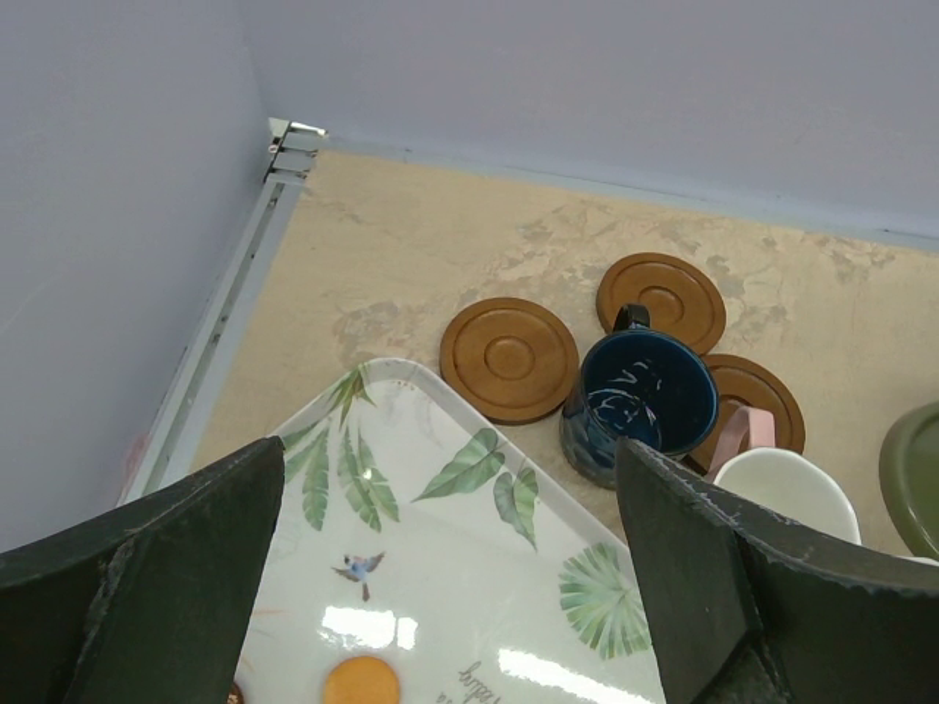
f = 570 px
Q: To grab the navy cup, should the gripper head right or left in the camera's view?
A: right
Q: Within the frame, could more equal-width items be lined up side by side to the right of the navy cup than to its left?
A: no
